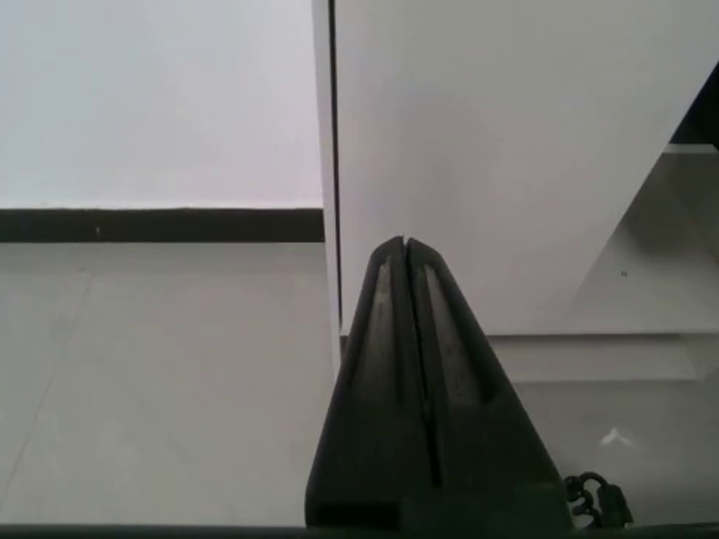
### Is the floor at (113, 373) less than 290 millimeters from the camera? Yes or no?
no

### Please report the distance between the lens and pixel (15, 373).
536 millimeters

### Is it pixel (205, 195) or pixel (715, 204) that's closer to the camera?
pixel (715, 204)

### In this picture, how far from the camera is pixel (138, 267)?
622 millimeters

### Which is farther from the spot the photo was taken from, pixel (68, 403) or pixel (29, 258)?
pixel (29, 258)

### What depth would a depth sensor at the camera report for pixel (29, 183)?
580 millimeters

